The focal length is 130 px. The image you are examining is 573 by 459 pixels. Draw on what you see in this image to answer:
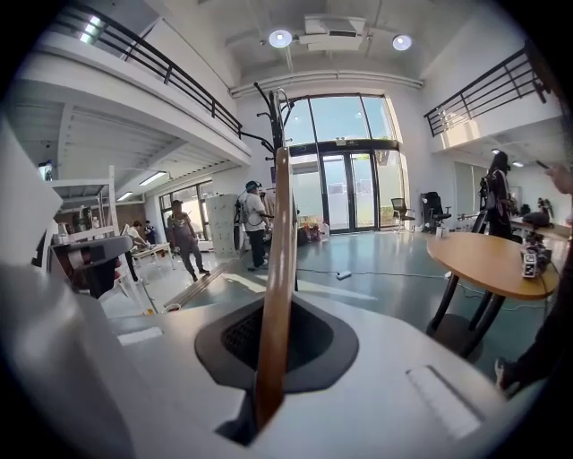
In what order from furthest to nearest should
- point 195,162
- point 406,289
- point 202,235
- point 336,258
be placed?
point 202,235 > point 195,162 > point 336,258 > point 406,289

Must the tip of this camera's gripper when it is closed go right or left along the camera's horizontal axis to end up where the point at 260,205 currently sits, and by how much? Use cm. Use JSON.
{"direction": "left", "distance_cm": 44.3}

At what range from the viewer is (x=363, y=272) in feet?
5.98

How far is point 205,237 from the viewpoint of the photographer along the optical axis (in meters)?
4.54

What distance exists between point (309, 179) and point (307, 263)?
2.38 meters

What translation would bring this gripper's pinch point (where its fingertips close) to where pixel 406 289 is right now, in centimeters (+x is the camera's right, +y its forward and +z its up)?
(147.3, 113.7, -72.5)

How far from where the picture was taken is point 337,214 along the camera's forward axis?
3.76m

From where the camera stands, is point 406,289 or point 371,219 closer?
point 406,289

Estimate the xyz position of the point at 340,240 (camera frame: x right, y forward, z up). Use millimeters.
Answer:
(1417, 3366, -395)

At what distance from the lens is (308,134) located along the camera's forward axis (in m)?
3.47

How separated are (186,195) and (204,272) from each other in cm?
345.2

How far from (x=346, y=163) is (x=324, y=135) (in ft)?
3.39

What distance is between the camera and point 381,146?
3.20m

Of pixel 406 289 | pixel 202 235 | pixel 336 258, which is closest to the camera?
pixel 406 289

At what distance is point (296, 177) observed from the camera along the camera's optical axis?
12.316ft

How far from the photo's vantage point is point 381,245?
2.63 m

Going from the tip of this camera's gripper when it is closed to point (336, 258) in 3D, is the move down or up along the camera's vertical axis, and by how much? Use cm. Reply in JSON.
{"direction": "down", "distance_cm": 57.5}

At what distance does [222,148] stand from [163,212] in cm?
493.9

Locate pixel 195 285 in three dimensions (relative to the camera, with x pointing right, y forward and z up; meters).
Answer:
(-1.649, 2.084, -1.095)

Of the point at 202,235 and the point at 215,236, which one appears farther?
the point at 202,235

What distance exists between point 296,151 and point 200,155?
261.1cm

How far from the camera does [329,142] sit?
3.42 m

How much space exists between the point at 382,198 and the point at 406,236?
1.30 metres

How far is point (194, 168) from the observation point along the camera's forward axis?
3.64 metres

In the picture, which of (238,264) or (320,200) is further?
(320,200)

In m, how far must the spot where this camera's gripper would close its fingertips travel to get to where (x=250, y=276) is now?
2.35

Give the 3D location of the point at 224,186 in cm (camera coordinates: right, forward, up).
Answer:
(-190.3, 387.3, 121.6)
